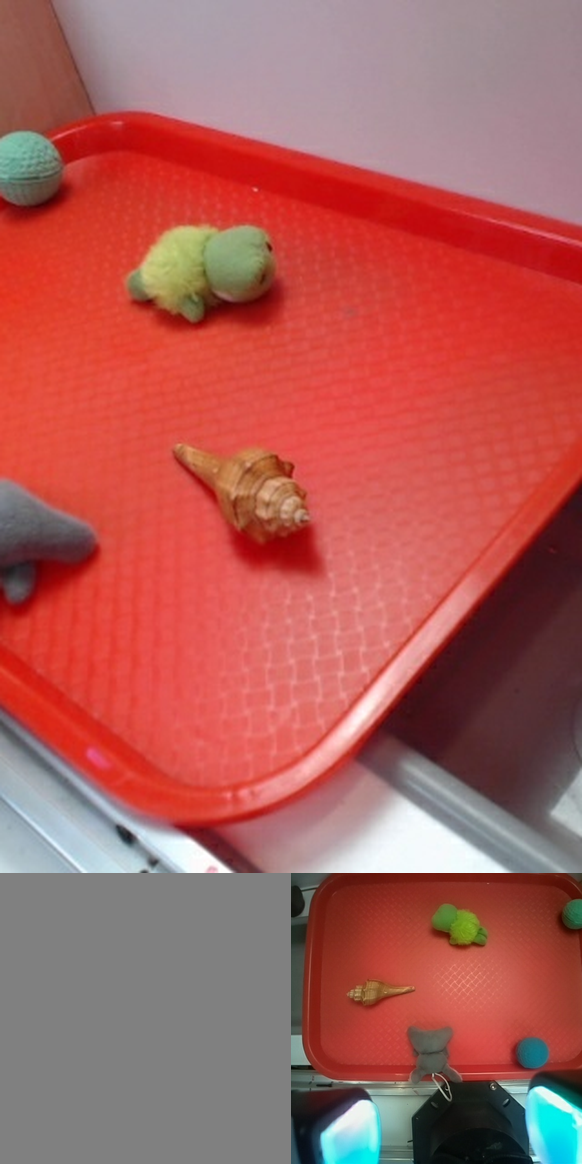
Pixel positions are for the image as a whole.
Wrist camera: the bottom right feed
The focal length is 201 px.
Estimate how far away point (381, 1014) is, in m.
0.264
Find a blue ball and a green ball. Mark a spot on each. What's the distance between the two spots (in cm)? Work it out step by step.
Blue ball: pixel (532, 1053), depth ≈ 23.7 cm
Green ball: pixel (576, 913), depth ≈ 23.3 cm
Difference in the image plane ≈ 18.0 cm
Depth difference = 23.7 − 23.3 = 0.4 cm
Distance = √(difference in the image plane² + depth difference²) = √(18.0² + 0.4²) = 18.0 cm
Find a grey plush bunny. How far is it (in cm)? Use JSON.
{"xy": [431, 1053], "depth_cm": 24.4}
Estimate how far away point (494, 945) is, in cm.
26.5
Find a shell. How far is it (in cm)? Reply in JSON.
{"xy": [378, 991], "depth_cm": 24.9}
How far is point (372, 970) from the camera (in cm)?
26.7
